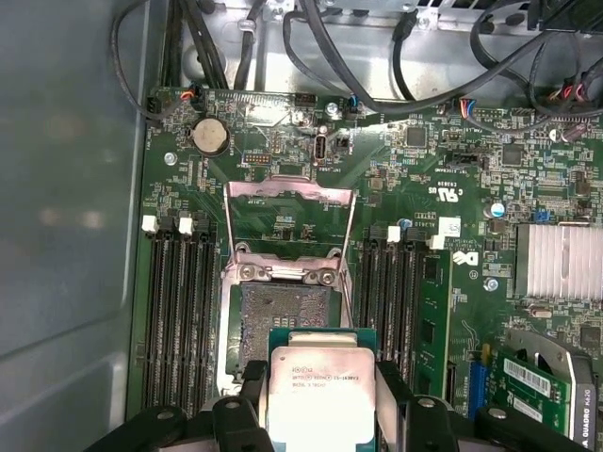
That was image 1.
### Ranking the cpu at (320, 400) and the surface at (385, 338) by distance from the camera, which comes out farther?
surface at (385, 338)

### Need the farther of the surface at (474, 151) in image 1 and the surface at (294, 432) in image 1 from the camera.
surface at (474, 151) in image 1

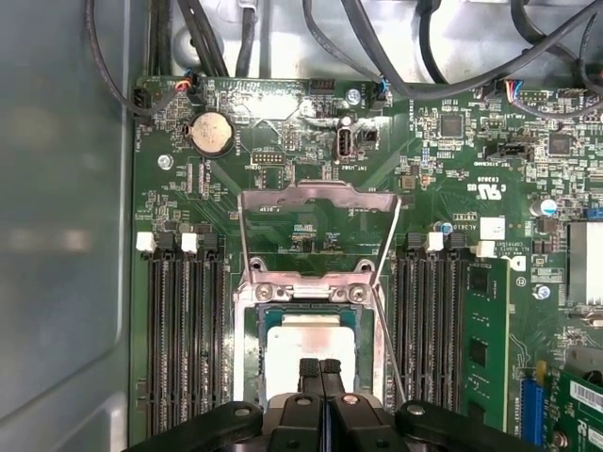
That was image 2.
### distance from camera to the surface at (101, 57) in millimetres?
150

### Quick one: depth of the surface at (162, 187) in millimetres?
188

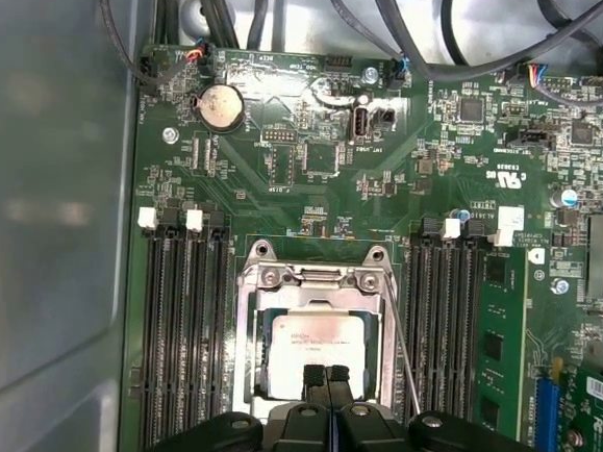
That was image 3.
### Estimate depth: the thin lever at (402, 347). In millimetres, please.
197

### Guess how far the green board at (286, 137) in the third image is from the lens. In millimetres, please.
199

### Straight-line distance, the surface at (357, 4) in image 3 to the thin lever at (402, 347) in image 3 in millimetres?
177

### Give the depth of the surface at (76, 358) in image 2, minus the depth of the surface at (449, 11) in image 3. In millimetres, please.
-63

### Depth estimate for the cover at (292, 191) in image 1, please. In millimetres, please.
219

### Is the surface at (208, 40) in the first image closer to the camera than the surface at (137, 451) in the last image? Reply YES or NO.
NO

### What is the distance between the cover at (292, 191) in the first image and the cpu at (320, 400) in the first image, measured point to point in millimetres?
116

